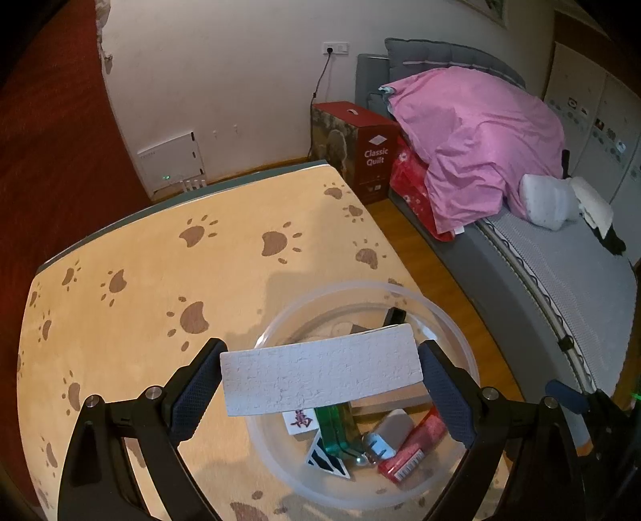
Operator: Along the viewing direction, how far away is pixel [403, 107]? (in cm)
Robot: Close to 109.3 cm.
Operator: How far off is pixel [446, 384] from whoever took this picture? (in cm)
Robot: Looks like 7.9 cm.
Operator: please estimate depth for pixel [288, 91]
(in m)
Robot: The depth is 1.226 m.
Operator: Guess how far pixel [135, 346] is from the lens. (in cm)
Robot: 23.5 cm from the camera.
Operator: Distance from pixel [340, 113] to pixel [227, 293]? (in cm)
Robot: About 128.5 cm.
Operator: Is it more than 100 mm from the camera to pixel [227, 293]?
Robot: Yep.
